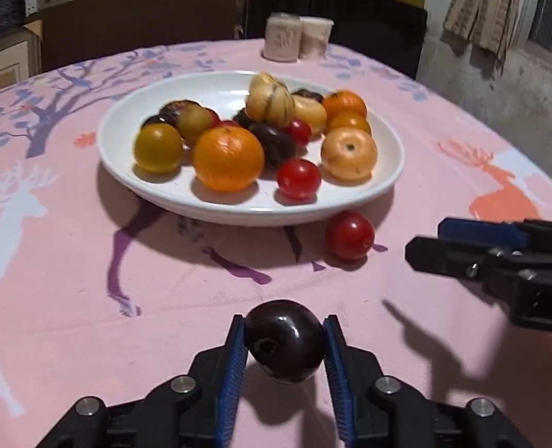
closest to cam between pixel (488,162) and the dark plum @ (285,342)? the dark plum @ (285,342)
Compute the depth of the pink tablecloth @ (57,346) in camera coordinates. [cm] roughly 12.7cm
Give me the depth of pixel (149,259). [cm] roughly 17.9cm
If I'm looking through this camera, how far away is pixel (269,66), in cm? roughly 50.5cm
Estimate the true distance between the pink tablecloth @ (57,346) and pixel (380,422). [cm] roughly 15.5cm
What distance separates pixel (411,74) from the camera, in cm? roughly 157.1cm
